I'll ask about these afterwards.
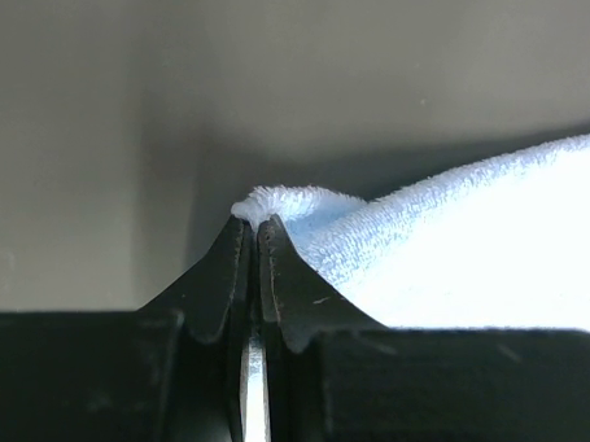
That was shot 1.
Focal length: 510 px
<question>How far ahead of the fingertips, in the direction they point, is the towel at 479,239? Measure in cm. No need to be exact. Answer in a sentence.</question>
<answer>Looking down the gripper's axis, the fingertips are behind the towel at 479,239 by 3 centimetres.</answer>
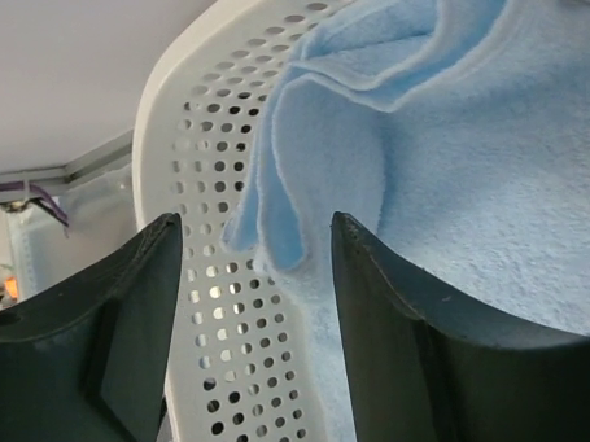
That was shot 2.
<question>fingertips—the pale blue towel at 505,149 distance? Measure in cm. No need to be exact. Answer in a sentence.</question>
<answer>The distance from the fingertips to the pale blue towel at 505,149 is 10 centimetres.</answer>
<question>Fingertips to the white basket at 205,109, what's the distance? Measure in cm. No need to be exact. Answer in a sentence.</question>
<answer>The Euclidean distance from the gripper fingertips to the white basket at 205,109 is 12 centimetres.</answer>
